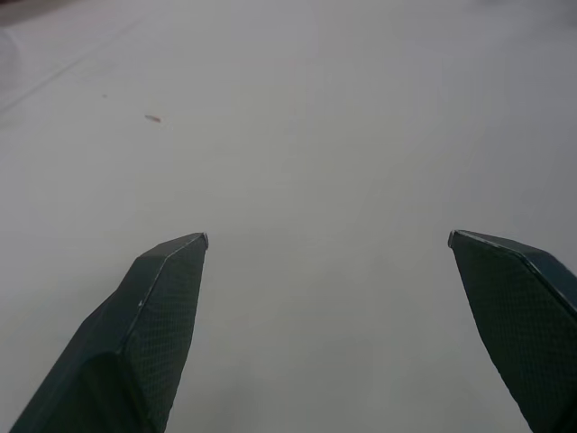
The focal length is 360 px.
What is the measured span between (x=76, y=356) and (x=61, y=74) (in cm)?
31.3

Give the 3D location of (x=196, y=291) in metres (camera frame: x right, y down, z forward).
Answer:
(-0.023, 0.019, 0.090)

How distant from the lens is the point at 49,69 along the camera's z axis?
0.295m

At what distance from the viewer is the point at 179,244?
0.276 ft

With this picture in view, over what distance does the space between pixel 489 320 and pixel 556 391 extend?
2.2cm

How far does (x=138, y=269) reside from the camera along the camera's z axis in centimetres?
7.0

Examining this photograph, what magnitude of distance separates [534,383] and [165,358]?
71mm

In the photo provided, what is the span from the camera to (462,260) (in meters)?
0.095

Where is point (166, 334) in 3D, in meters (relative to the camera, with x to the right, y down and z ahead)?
(-0.024, 0.023, 0.069)

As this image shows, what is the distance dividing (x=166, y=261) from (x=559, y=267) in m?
0.078

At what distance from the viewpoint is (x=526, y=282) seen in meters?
0.069

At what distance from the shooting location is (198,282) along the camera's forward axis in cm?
9.2

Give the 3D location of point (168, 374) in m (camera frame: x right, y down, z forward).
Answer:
(-0.023, 0.031, 0.069)

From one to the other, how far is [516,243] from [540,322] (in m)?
0.022

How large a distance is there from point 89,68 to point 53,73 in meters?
0.030

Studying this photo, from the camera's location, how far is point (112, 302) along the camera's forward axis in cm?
6.3

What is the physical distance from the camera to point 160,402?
66 mm

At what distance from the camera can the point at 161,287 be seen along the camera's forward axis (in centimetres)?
6.9
